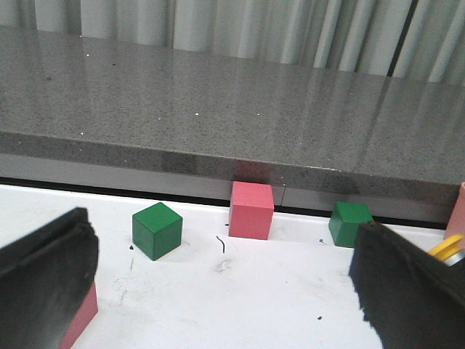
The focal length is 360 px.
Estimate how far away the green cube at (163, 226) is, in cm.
50.0
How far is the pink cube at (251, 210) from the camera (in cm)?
54.0
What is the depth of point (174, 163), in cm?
55.0
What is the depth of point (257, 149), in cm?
57.7
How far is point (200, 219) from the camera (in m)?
0.554
